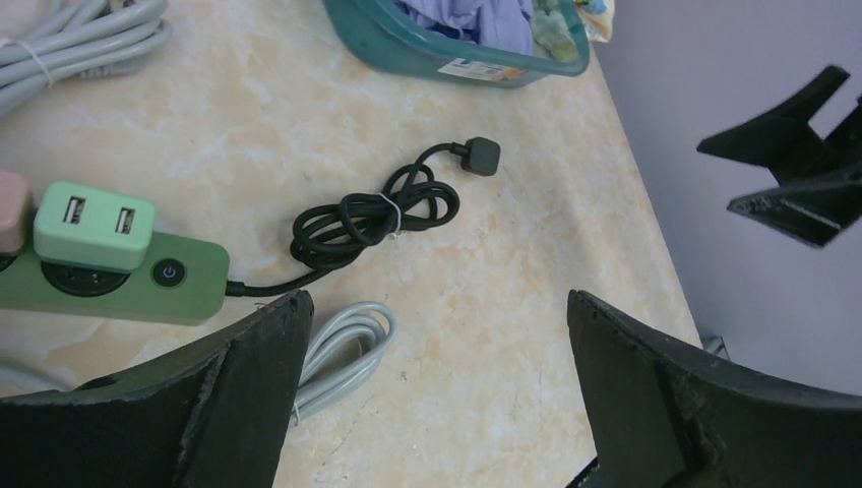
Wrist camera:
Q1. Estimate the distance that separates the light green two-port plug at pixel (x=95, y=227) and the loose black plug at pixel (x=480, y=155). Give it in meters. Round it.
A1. 0.32 meters

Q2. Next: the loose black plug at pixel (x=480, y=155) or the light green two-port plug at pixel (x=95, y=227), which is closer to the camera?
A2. The light green two-port plug

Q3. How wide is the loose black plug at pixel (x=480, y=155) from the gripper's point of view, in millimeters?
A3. 49 millimeters

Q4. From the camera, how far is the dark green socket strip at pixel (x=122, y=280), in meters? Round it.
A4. 0.22 meters

